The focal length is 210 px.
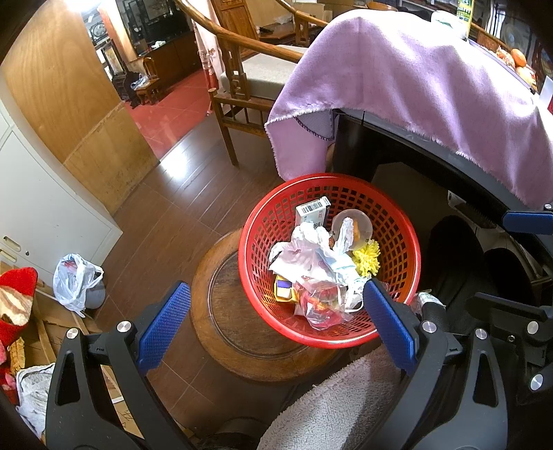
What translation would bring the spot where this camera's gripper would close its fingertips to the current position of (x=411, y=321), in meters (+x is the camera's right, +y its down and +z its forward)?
(0.052, 0.004, -0.066)

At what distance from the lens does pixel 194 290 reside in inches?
15.21

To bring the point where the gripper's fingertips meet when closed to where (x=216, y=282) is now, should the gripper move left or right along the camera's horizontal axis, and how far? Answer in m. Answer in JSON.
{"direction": "left", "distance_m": 0.117}

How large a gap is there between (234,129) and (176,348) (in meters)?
1.215

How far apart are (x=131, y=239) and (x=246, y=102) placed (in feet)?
2.835

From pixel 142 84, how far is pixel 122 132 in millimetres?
1997

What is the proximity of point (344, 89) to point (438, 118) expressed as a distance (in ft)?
0.308

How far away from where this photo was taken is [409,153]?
21.1 centimetres

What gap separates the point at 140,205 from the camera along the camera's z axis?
3.395 feet

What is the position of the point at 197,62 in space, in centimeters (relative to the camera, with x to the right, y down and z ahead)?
(-126.3, -250.4, 248.7)

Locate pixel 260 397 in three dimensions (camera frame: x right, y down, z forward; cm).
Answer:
(-6.1, 62.4, 56.3)

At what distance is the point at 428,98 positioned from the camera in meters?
0.119

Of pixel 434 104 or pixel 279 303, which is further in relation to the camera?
pixel 279 303

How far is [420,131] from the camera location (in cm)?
14.0

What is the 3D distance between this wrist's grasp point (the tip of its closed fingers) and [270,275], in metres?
0.173

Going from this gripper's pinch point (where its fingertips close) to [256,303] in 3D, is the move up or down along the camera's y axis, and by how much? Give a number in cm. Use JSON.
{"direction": "down", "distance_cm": 4.2}

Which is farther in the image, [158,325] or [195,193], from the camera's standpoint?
[195,193]

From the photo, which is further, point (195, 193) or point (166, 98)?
point (166, 98)

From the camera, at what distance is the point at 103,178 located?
976 mm

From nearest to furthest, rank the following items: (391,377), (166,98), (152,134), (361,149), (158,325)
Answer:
(158,325)
(391,377)
(361,149)
(152,134)
(166,98)

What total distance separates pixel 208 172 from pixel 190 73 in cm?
262.2

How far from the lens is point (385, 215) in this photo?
9.78 inches

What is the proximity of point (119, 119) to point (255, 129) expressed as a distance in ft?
3.032

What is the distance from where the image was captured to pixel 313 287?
256 millimetres

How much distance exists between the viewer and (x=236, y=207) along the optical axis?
94.6 cm

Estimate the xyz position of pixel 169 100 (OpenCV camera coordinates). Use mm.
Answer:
(-1288, -1457, 2012)

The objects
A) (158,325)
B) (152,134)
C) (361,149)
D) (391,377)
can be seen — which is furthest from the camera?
(152,134)
